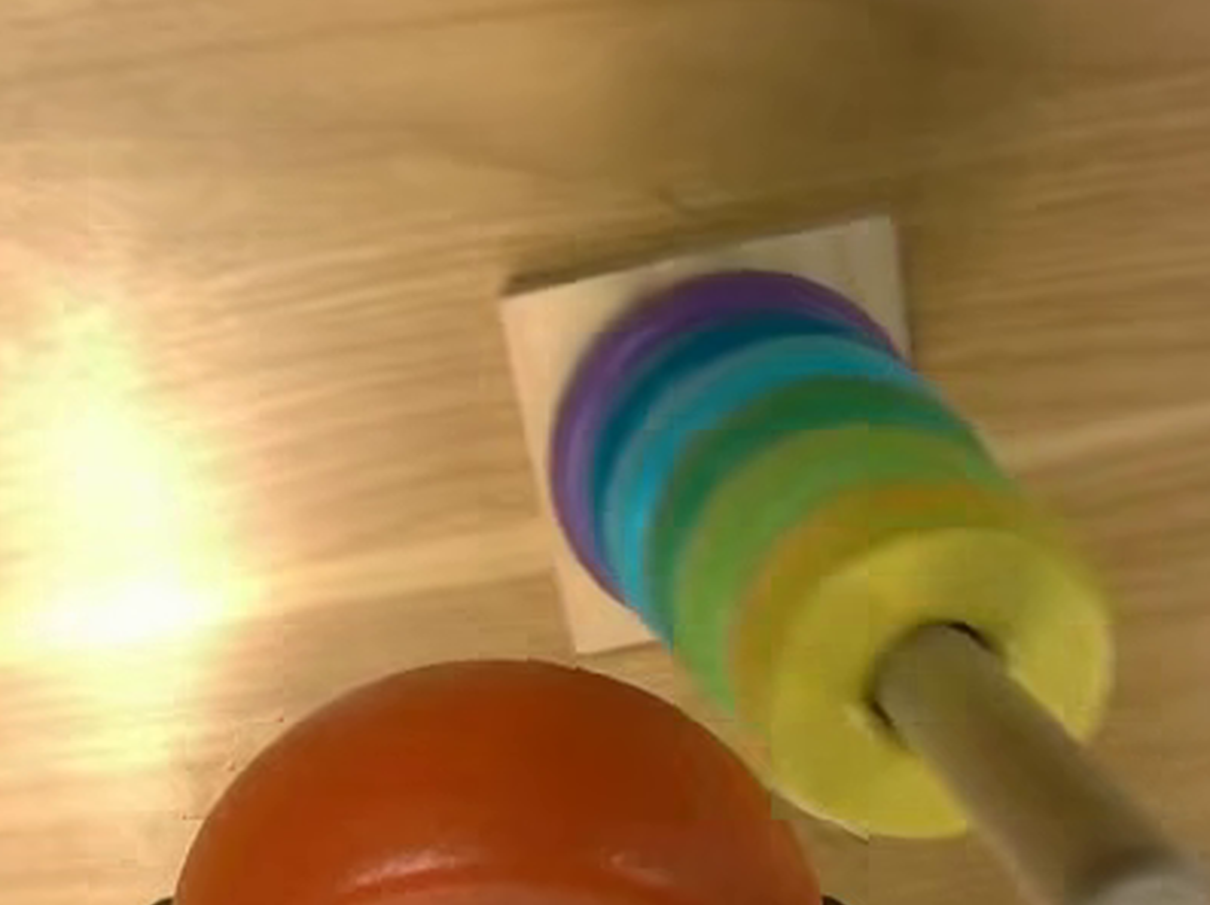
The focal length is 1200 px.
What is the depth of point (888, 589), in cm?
14.4
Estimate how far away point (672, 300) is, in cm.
23.7
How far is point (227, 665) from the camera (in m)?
0.297
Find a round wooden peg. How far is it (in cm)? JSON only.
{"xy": [1025, 787], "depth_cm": 11.8}
